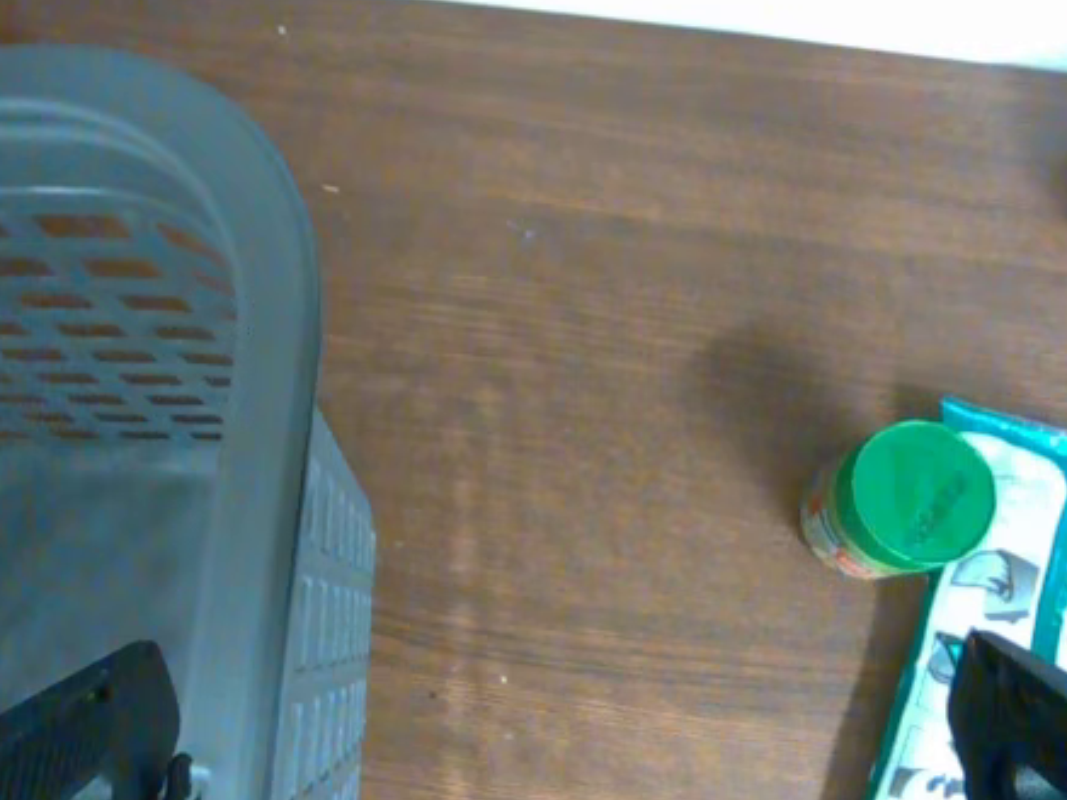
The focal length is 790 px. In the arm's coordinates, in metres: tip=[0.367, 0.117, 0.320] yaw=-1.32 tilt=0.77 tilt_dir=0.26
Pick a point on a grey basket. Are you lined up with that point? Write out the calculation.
Grey basket: pixel (71, 483)
Where the gripper would land if lowered straight down: (566, 668)
Error right in the image ≈ -0.264 m
Error up in the image ≈ 0.088 m
Image right, in the arm's axes = (cos(yaw), sin(yaw)) = (cos(-1.32), sin(-1.32)) = (0.248, -0.969)
Image up, in the arm's axes = (-sin(yaw), cos(yaw)) = (0.969, 0.248)
Move = error right × image right + error up × image up = -0.264 × (0.248, -0.969) + 0.088 × (0.969, 0.248) = (0.020, 0.278) m
New position = tip + move = (0.367, 0.117) + (0.020, 0.278) = (0.387, 0.395) m
Distance to move = √(0.020² + 0.278²) = 0.279 m
Lined up (within 0.02 m)? 0.279 ≥ 0.02, so no
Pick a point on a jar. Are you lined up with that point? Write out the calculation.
Jar: pixel (900, 500)
Where the gripper would land if lowered straight down: (566, 668)
Error right in the image ≈ 0.150 m
Error up in the image ≈ 0.074 m
Image right, in the arm's axes = (cos(yaw), sin(yaw)) = (cos(-1.32), sin(-1.32)) = (0.248, -0.969)
Image up, in the arm's axes = (-sin(yaw), cos(yaw)) = (0.969, 0.248)
Move = error right × image right + error up × image up = 0.150 × (0.248, -0.969) + 0.074 × (0.969, 0.248) = (0.109, -0.127) m
New position = tip + move = (0.367, 0.117) + (0.109, -0.127) = (0.476, -0.010) m
Distance to move = √(0.109² + (-0.127)²) = 0.167 m
Lined up (within 0.02 m)? 0.167 ≥ 0.02, so no
